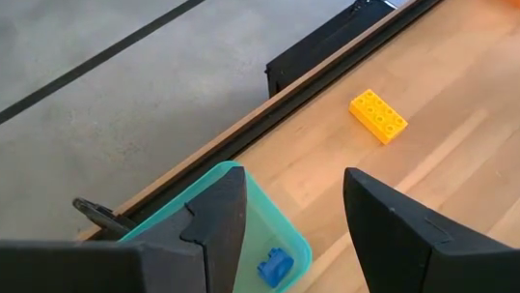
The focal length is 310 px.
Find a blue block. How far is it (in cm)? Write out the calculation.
Location: (275, 268)
Endpoints: (263, 282), (286, 252)
Apparent span = √((286 - 263)² + (282 - 252)²) = 38 px
Physical span ≈ 3.4 cm
Depth = focal length · physical span / apparent span = 310 · 3.4 / 38 = 27.7 cm
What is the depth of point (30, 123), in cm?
137.4
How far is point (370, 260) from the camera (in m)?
0.083
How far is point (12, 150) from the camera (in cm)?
131.1
